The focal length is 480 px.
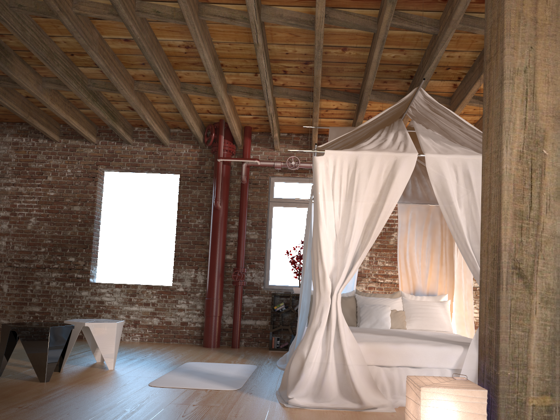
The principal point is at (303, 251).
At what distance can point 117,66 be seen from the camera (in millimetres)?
5558

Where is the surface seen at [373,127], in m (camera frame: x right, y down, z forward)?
(0.63, -1.14, 4.41)

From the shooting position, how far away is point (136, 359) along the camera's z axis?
576cm

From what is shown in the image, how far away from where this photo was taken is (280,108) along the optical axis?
6.73 metres

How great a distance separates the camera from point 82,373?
474 cm

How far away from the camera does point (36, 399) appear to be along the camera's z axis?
12.0ft

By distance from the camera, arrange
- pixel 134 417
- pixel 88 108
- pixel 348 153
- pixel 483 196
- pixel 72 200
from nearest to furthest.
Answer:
pixel 483 196
pixel 134 417
pixel 348 153
pixel 88 108
pixel 72 200

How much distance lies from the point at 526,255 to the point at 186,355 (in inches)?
195

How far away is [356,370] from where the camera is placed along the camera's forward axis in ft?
12.8

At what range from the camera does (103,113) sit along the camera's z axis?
656cm

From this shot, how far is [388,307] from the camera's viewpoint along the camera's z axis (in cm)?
577

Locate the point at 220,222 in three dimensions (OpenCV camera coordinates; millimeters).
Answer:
(-1256, -434, 7254)

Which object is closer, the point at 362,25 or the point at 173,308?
the point at 362,25

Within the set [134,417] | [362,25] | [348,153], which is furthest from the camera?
[362,25]

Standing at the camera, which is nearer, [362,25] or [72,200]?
[362,25]

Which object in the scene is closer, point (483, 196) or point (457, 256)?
point (483, 196)

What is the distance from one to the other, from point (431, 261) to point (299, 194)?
2.48 meters

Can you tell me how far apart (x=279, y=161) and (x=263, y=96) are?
4.06 ft

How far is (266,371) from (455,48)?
3994 mm

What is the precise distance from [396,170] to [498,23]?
1649 millimetres

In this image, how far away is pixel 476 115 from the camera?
667 centimetres

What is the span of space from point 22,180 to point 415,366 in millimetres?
6822

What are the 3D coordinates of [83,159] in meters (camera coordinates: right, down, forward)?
(-3.51, -1.46, 7.66)
